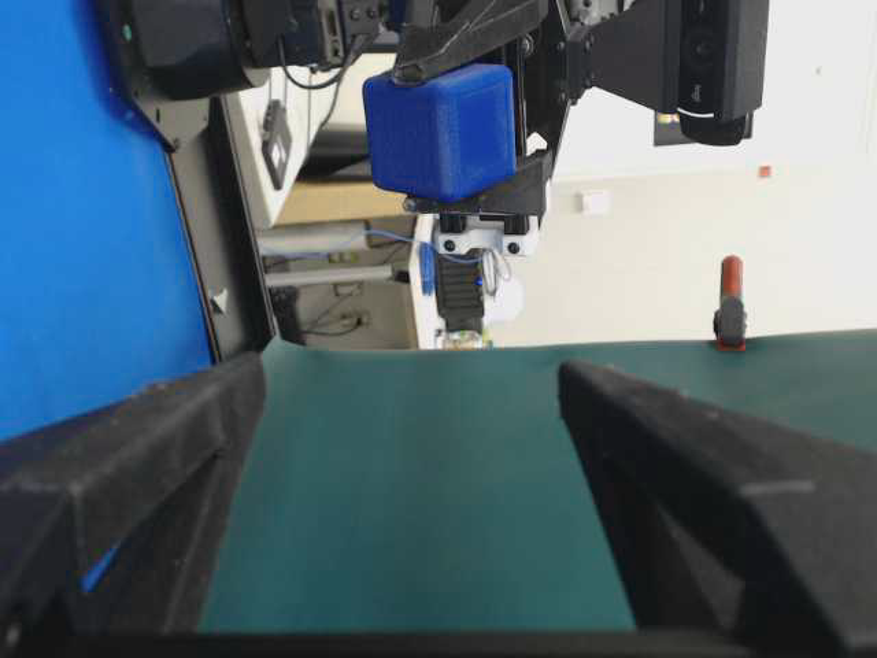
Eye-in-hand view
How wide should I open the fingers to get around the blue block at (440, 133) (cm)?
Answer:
Approximately 5.2 cm
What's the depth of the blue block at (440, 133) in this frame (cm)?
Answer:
Approximately 29.2 cm
